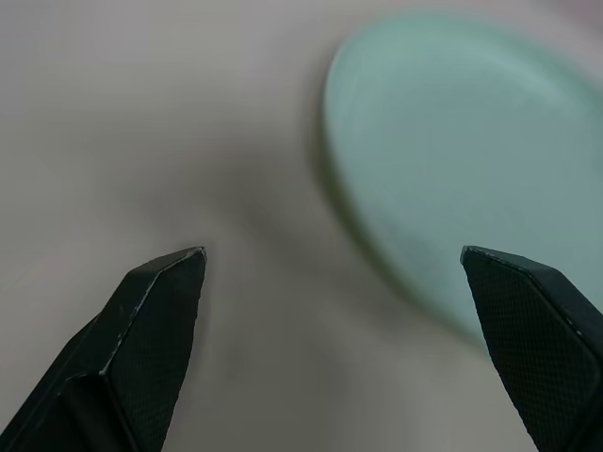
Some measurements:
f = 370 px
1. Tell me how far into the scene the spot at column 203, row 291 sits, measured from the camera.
Depth: 11.1 centimetres.
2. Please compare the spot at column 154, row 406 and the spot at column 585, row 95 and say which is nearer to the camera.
It's the spot at column 154, row 406.
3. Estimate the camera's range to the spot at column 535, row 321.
Maybe 7.2 centimetres.
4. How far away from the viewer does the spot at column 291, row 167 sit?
I'd estimate 14.3 centimetres.
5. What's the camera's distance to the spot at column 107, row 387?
Maybe 5.7 centimetres.
